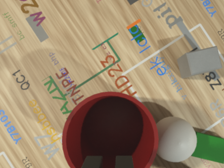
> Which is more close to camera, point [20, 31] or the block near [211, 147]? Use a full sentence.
In this photo, of point [20, 31] and the block near [211, 147], the one closer to the camera is the block near [211, 147].
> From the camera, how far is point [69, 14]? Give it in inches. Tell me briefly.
Point [69, 14] lies at roughly 9.0 inches from the camera.
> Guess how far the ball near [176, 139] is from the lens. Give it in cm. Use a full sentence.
The ball near [176, 139] has a depth from the camera of 16.8 centimetres.
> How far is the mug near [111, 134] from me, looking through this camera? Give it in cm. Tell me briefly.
The depth of the mug near [111, 134] is 21.1 centimetres.
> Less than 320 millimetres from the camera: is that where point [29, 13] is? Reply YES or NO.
YES
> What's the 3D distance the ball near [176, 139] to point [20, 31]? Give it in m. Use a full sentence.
A straight line from the ball near [176, 139] to point [20, 31] would be 0.206 metres long.
